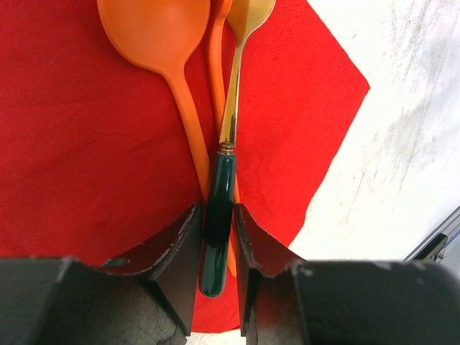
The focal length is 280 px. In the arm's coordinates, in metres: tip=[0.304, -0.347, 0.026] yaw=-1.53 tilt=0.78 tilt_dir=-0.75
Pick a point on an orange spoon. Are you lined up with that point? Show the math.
Orange spoon: pixel (154, 29)
Spot straight below the gripper: (219, 208)
Error right in the picture ≈ -0.029 m
Error up in the picture ≈ 0.083 m
Picture right, in the arm's axes = (cos(yaw), sin(yaw)) = (cos(-1.53), sin(-1.53)) = (0.041, -0.999)
Picture up, in the arm's axes = (-sin(yaw), cos(yaw)) = (0.999, 0.041)
Move = error right · picture right + error up · picture up = -0.029 · (0.041, -0.999) + 0.083 · (0.999, 0.041) = (0.082, 0.032) m
Goal = tip + move = (0.304, -0.347) + (0.082, 0.032) = (0.386, -0.315) m
Length of the move = √(0.082² + 0.032²) = 0.088 m
Lined up (within 0.02 m)? 0.088 ≥ 0.02, so no
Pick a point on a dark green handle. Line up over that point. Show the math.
Dark green handle: pixel (218, 208)
Spot straight below the gripper: (219, 208)
Error right in the picture ≈ -0.006 m
Error up in the picture ≈ 0.006 m
Picture right, in the arm's axes = (cos(yaw), sin(yaw)) = (cos(-1.53), sin(-1.53)) = (0.041, -0.999)
Picture up, in the arm's axes = (-sin(yaw), cos(yaw)) = (0.999, 0.041)
Move = error right · picture right + error up · picture up = -0.006 · (0.041, -0.999) + 0.006 · (0.999, 0.041) = (0.006, 0.006) m
Goal = tip + move = (0.304, -0.347) + (0.006, 0.006) = (0.310, -0.341) m
Length of the move = √(0.006² + 0.006²) = 0.008 m
Lined up already (within 0.02 m)? 0.008 < 0.02, so yes
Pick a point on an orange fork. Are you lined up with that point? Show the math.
Orange fork: pixel (215, 50)
Spot straight below the gripper: (219, 208)
Error right in the picture ≈ -0.003 m
Error up in the picture ≈ 0.076 m
Picture right, in the arm's axes = (cos(yaw), sin(yaw)) = (cos(-1.53), sin(-1.53)) = (0.041, -0.999)
Picture up, in the arm's axes = (-sin(yaw), cos(yaw)) = (0.999, 0.041)
Move = error right · picture right + error up · picture up = -0.003 · (0.041, -0.999) + 0.076 · (0.999, 0.041) = (0.076, 0.006) m
Goal = tip + move = (0.304, -0.347) + (0.076, 0.006) = (0.380, -0.341) m
Length of the move = √(0.076² + 0.006²) = 0.076 m
Lined up (within 0.02 m)? 0.076 ≥ 0.02, so no
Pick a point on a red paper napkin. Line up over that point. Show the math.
Red paper napkin: pixel (86, 144)
Spot straight below the gripper: (219, 208)
Error right in the picture ≈ -0.056 m
Error up in the picture ≈ 0.042 m
Picture right, in the arm's axes = (cos(yaw), sin(yaw)) = (cos(-1.53), sin(-1.53)) = (0.041, -0.999)
Picture up, in the arm's axes = (-sin(yaw), cos(yaw)) = (0.999, 0.041)
Move = error right · picture right + error up · picture up = -0.056 · (0.041, -0.999) + 0.042 · (0.999, 0.041) = (0.040, 0.058) m
Goal = tip + move = (0.304, -0.347) + (0.040, 0.058) = (0.344, -0.289) m
Length of the move = √(0.040² + 0.058²) = 0.070 m
Lined up already (within 0.02 m)? 0.070 ≥ 0.02, so no
